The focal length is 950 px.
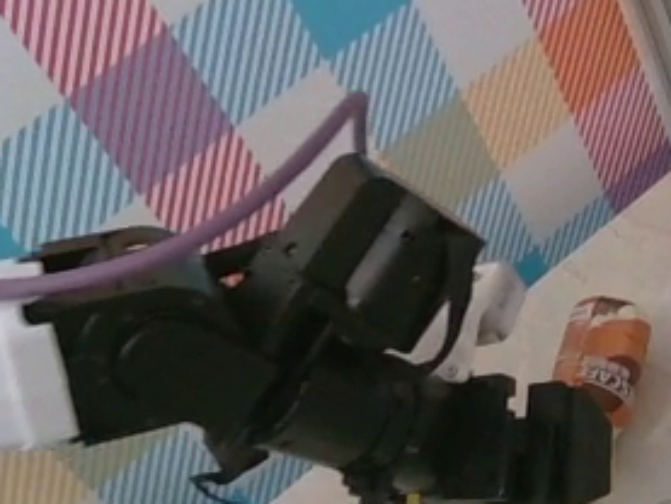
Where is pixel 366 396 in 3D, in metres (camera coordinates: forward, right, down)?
(0.397, 0.014, 0.060)

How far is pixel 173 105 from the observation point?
2.331 feet

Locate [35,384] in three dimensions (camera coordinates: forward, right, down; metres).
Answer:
(0.333, -0.102, 0.045)

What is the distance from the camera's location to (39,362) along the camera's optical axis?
331 mm

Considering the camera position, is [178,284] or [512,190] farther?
[512,190]

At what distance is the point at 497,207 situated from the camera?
2.799ft

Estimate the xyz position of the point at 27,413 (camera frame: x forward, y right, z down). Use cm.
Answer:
(33.6, -10.5, 5.6)

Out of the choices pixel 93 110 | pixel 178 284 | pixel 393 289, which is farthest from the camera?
pixel 93 110

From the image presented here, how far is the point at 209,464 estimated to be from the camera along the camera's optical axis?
810 millimetres

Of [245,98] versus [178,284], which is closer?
[178,284]

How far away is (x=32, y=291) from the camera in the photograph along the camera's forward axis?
0.333 meters

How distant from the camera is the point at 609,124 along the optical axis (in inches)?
34.60

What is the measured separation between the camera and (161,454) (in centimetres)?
79.1

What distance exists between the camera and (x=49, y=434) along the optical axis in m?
0.341

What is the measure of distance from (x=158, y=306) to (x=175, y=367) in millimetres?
24

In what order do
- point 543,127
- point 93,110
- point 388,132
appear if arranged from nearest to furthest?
point 93,110 → point 388,132 → point 543,127

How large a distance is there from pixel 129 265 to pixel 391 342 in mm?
108

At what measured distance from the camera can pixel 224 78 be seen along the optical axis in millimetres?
719

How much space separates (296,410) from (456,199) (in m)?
0.485

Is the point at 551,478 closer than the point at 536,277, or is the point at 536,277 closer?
the point at 551,478

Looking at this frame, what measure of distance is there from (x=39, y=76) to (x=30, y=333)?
1.260 ft

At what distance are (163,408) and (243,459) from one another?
2.13 inches

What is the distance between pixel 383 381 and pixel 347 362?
22 mm
